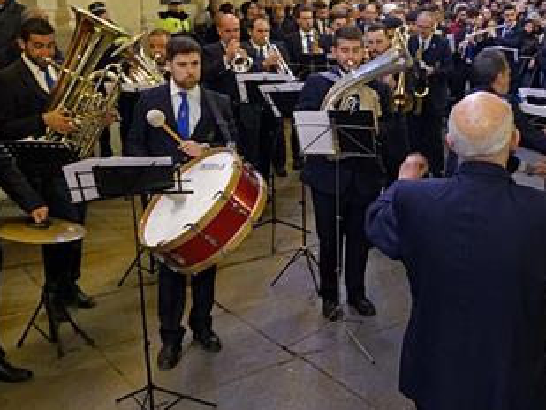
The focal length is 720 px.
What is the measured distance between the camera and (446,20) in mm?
17724

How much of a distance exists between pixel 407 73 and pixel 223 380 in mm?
3064

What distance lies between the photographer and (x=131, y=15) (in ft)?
39.5

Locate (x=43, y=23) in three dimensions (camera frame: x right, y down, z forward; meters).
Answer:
(-1.93, -1.61, 6.83)

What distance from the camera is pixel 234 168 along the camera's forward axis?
4.92 metres

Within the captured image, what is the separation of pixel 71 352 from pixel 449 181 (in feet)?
13.2

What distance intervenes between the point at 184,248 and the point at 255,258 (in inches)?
115

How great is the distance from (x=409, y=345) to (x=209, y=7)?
447 inches

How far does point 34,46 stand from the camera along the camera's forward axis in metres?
6.85

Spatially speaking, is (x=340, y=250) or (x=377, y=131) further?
(x=340, y=250)

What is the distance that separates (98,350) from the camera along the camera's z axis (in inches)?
234

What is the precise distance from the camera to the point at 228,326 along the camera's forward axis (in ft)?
20.2

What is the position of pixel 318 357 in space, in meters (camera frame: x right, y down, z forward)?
(0.38, 1.14, 5.50)

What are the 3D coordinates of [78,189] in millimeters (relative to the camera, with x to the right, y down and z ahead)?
(-1134, -105, 4777)

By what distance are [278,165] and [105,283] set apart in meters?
3.88

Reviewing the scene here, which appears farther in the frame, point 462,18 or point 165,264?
point 462,18

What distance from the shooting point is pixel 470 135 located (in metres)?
2.60

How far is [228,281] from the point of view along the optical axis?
7.06 meters

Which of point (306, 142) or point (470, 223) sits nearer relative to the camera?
point (470, 223)

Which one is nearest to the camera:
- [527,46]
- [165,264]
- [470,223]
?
[470,223]

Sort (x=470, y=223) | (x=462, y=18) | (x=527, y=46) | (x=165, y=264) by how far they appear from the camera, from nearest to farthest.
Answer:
(x=470, y=223) < (x=165, y=264) < (x=527, y=46) < (x=462, y=18)

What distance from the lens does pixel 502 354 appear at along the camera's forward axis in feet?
8.74

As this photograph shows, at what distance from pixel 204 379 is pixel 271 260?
2277 millimetres
